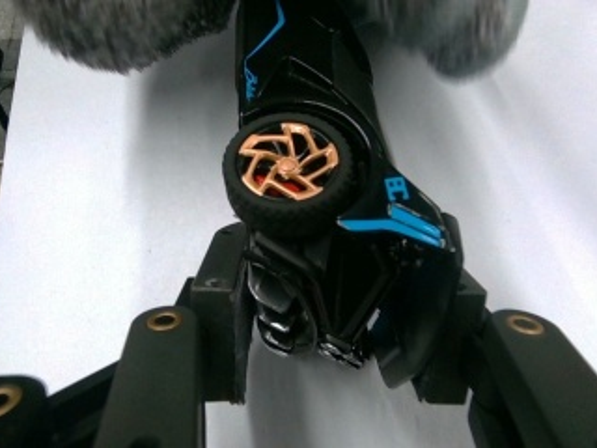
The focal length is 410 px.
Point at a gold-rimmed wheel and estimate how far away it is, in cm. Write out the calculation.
Position in the image: (290, 157)
Endpoints: (224, 175), (353, 175)
Size in the image = 353 - 224 = 129 px
Actual size ≈ 2.0 cm
Distance from the camera = focal length · actual size / size in the image = 410 · 2.0 / 129 = 6.4 cm
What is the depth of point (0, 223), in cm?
13.8
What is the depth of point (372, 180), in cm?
6.4
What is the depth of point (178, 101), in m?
0.164
